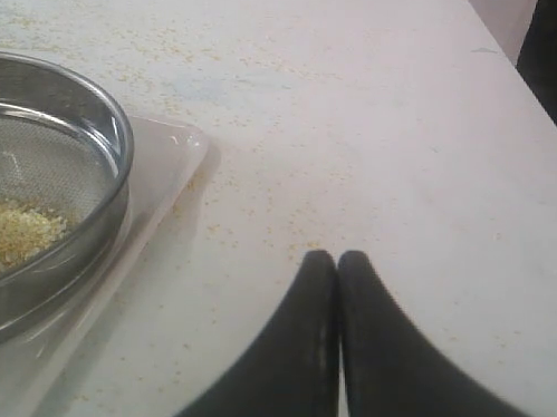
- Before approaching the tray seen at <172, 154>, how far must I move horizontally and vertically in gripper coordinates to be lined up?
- Move the gripper 10.7 centimetres left and 6.7 centimetres down.
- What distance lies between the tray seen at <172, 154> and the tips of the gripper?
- Distance is 29.3 centimetres.
